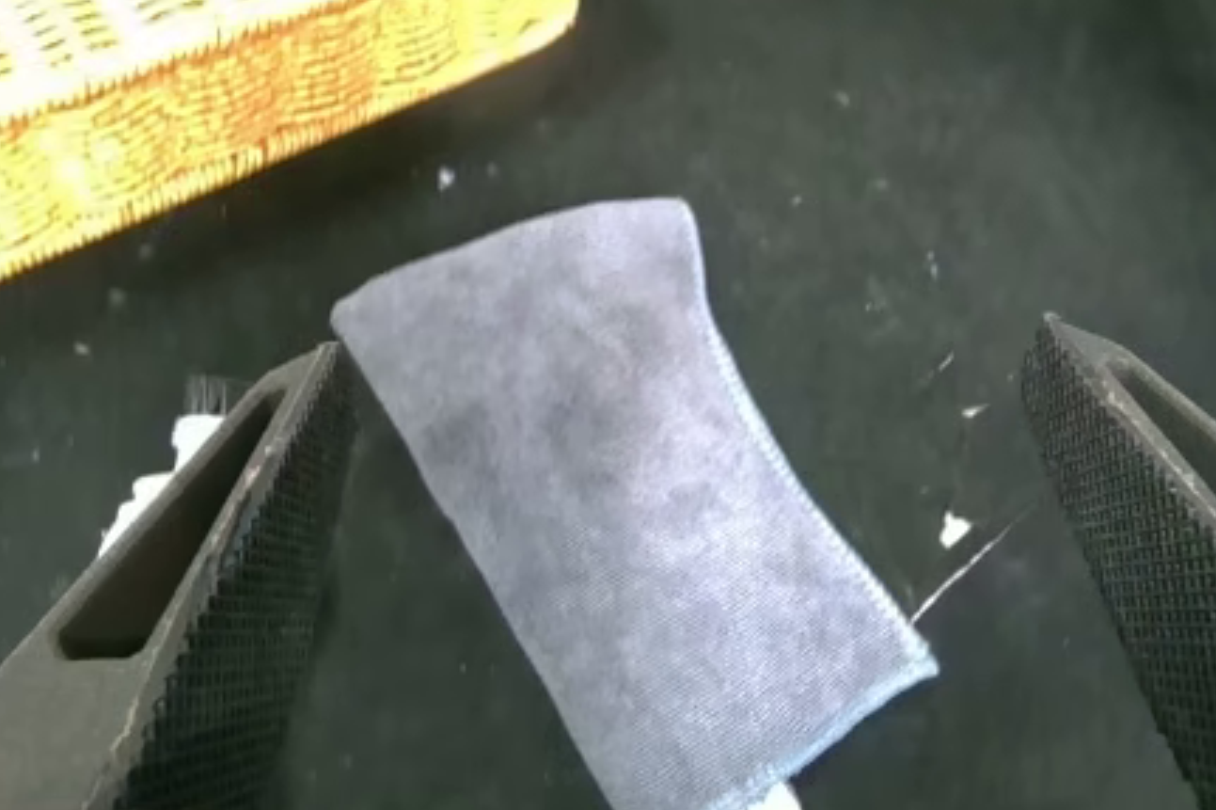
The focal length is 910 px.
### Need the cloth located at [718, 636]'s length. No need to be exact. Write numbers in words.
Seven inches.

### Estimate depth: the cloth located at [718, 636]. No need to be exact. Write numbers in words.
Ten inches.

